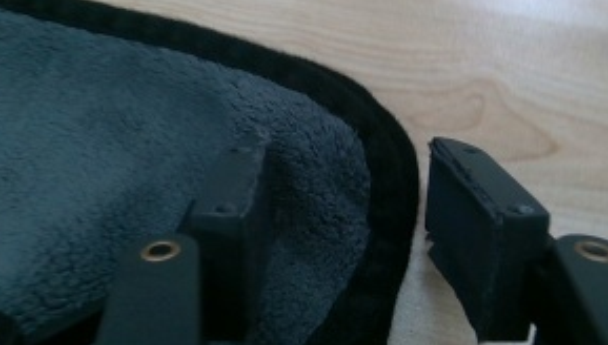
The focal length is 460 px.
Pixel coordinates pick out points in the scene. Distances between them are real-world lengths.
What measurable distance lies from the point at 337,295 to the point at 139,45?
0.363 feet

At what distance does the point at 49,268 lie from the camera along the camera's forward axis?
0.363ft

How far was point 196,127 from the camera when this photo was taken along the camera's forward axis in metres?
0.137

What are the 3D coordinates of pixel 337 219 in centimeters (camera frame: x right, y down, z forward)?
(0.8, 1.1, 10.7)

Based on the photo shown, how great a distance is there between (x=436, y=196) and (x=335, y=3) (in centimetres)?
8.4

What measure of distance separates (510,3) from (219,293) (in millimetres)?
123

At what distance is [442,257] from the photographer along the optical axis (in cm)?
9.3

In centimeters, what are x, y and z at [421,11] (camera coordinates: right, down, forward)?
(3.8, -5.1, 14.2)

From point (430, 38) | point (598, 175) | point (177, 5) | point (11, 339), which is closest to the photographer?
point (11, 339)

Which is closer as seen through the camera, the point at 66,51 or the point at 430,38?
the point at 430,38

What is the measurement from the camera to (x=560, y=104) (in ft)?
0.398

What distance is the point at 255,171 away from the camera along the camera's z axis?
9.1cm

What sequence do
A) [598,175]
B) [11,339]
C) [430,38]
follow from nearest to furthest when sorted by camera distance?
1. [11,339]
2. [598,175]
3. [430,38]

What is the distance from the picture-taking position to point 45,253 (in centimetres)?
11.4

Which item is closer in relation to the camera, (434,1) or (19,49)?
(434,1)

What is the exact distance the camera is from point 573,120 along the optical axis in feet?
0.390

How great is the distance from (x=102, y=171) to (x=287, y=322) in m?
0.071

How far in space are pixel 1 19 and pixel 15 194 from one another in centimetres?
8.0

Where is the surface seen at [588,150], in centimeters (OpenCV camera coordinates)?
(7.3, -0.6, 11.5)

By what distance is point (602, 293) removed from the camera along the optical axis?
0.202ft

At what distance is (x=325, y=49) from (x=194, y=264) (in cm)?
9.0

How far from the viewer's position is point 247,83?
0.135 m

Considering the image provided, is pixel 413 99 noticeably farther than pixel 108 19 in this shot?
No
